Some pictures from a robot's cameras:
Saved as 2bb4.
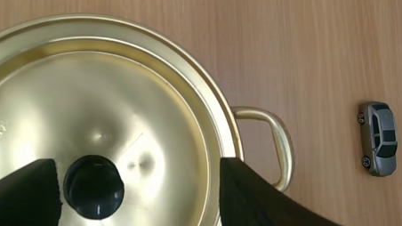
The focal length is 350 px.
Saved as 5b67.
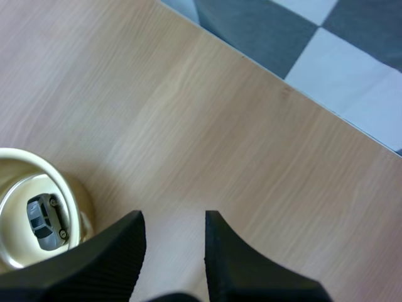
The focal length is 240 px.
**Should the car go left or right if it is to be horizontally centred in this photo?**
right

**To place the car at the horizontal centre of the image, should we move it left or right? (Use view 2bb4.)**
left

